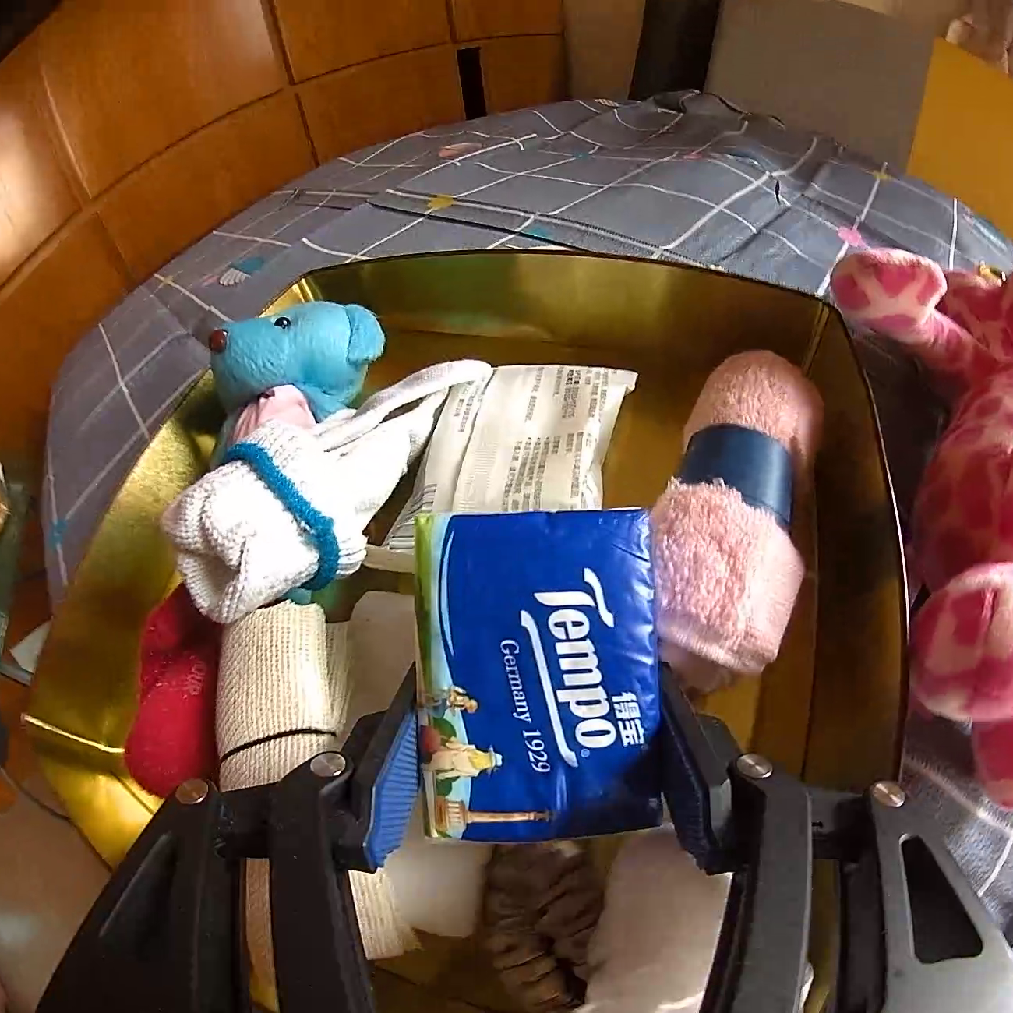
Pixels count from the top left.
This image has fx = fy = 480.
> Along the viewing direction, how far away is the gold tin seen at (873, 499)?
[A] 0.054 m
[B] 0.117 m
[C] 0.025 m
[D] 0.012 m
B
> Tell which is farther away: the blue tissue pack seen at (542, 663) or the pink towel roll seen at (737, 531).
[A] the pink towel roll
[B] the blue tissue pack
A
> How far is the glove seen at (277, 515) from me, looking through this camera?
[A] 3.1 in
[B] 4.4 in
B
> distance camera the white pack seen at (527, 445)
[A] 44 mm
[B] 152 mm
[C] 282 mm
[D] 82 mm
B
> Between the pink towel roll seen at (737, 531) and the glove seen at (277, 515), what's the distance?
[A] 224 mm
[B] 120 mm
B
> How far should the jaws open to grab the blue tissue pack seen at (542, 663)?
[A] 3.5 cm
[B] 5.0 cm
B
